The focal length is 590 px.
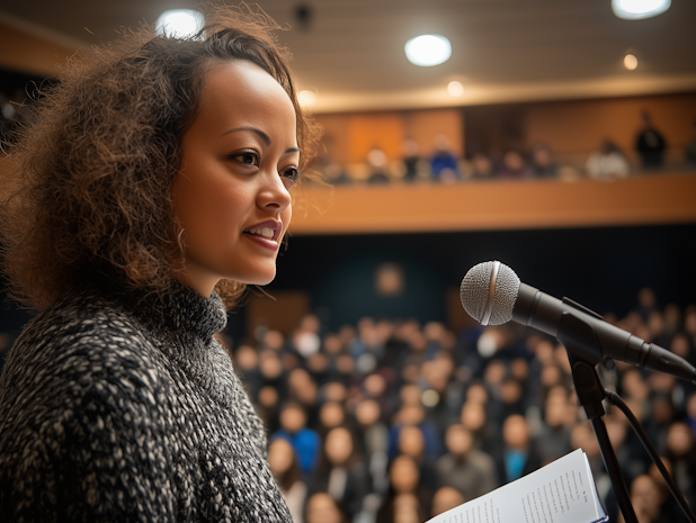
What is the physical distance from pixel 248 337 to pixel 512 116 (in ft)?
17.3

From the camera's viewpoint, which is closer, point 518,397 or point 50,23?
point 518,397

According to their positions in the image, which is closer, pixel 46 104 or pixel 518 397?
pixel 46 104

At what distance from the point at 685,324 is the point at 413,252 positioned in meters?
4.16

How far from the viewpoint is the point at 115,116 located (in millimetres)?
759

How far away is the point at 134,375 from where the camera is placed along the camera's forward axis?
587mm

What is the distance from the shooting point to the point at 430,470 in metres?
3.62

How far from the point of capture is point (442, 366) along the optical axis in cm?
485

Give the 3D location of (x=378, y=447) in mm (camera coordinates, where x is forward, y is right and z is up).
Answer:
(4049, 214, -1282)

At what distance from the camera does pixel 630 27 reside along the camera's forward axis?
7088mm

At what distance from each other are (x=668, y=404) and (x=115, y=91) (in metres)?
4.17

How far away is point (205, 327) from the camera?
2.66 ft

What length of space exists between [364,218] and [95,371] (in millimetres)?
7443

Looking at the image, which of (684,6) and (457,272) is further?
(457,272)

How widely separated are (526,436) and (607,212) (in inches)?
186

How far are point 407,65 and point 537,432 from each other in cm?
565

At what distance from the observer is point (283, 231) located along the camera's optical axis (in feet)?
2.82

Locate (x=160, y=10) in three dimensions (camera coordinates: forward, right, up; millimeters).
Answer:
(6537, -2082, 2788)

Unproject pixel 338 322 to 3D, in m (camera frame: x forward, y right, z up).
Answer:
(9.28, -0.15, -0.96)

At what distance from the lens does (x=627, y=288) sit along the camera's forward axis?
8459 millimetres

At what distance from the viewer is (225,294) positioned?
1.15 m

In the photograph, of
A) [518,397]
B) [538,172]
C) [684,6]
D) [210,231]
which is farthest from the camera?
[538,172]

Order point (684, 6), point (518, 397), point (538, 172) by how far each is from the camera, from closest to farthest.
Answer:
point (518, 397) < point (684, 6) < point (538, 172)
